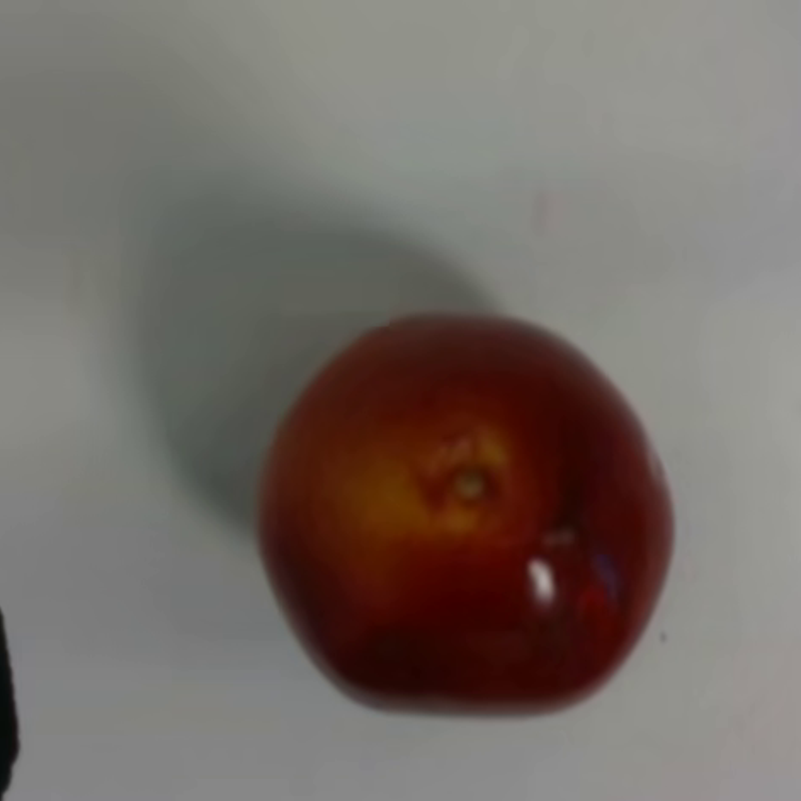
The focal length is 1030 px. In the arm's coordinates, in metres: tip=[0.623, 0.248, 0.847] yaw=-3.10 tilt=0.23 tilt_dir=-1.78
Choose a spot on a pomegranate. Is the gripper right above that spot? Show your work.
Pomegranate: at (466, 511)
Where the gripper would land: (411, 591)
Error right in the image ≈ 0.008 m
Error up in the image ≈ 0.013 m
Image right, in the arm's axes = (cos(yaw), sin(yaw)) = (cos(-3.10), sin(-3.10)) = (-0.999, -0.042)
Image up, in the arm's axes = (-sin(yaw), cos(yaw)) = (0.042, -0.999)
Move = error right × image right + error up × image up = 0.008 × (-0.999, -0.042) + 0.013 × (0.042, -0.999) = (-0.007, -0.013) m
New position = tip + move = (0.623, 0.248) + (-0.007, -0.013) = (0.616, 0.235) m
Length of the move = √((-0.007)² + (-0.013)²) = 0.015 m
Lined up (within 0.02 m)? 0.015 < 0.02, so yes
